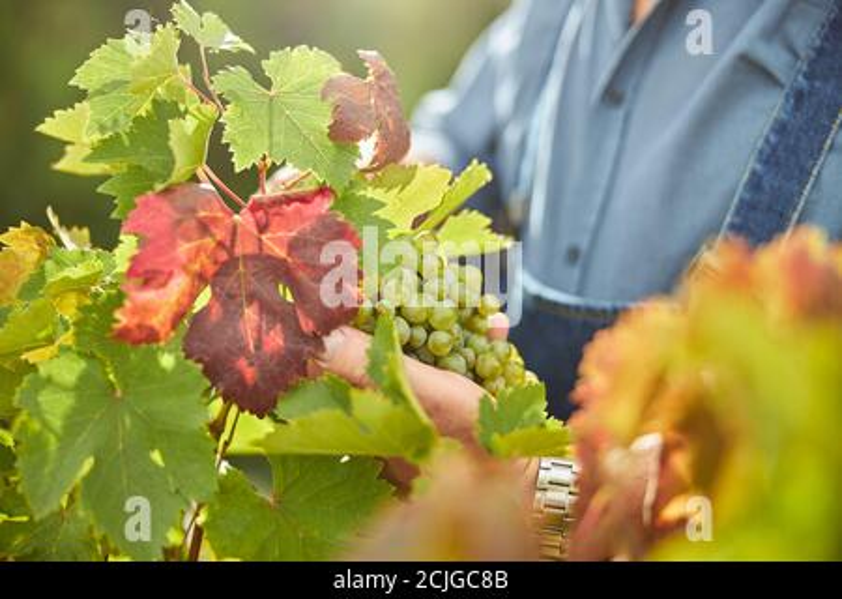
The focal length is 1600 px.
Depth of the point at column 657, row 489 from the viewer? No need to be exact. Tell me briefly. -> I'd say 0.76 m.
Depth of the green grape leaf at column 116, row 440 from the viewer? No need to be exact. Tell me briefly. -> I'd say 0.87 m.
Depth of the gold wristwatch from the viewer? No need to be exact. Tell me briefly. -> I'd say 0.90 m.
Depth of the red grape leaf at column 242, row 285 from the viewer? No need to be exact. Tell me briefly. -> I'd say 0.92 m.
Depth of the branch at column 221, row 450 from the viewer? No need to be exact. Tell me briefly. -> I'd say 0.97 m.
Depth of the grape bunch from the viewer? No need to be exact. Tell me briefly. -> I'd say 1.00 m.
distance camera the point at column 683, row 414
No need to be exact. Tell me briefly. -> It's 0.72 m away.
How do the point at column 311, row 470 and the point at column 728, row 373 compare, which is closer to the camera? Tell me briefly. -> The point at column 728, row 373.
